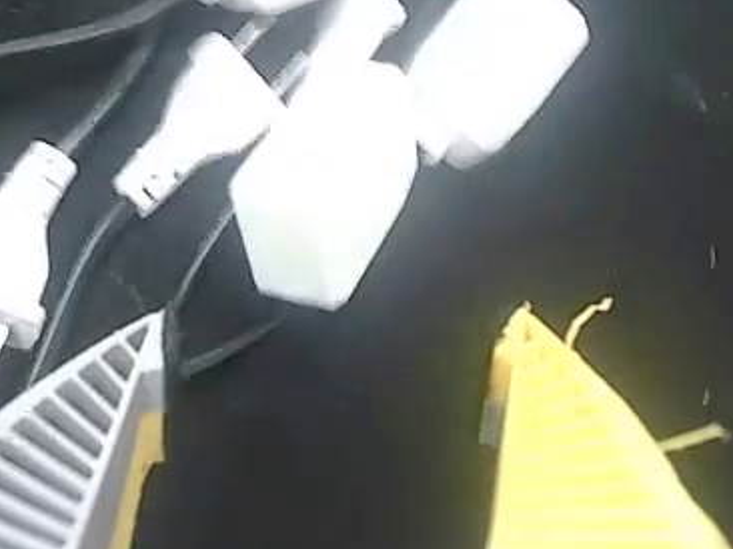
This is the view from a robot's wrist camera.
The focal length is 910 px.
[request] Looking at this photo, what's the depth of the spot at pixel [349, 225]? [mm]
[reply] 178
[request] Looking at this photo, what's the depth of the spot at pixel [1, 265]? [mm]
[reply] 162
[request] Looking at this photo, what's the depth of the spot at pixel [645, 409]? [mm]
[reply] 240
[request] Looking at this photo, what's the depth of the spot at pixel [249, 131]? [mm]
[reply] 192
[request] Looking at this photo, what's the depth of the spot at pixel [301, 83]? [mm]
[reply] 203
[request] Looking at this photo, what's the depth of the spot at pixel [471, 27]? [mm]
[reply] 220
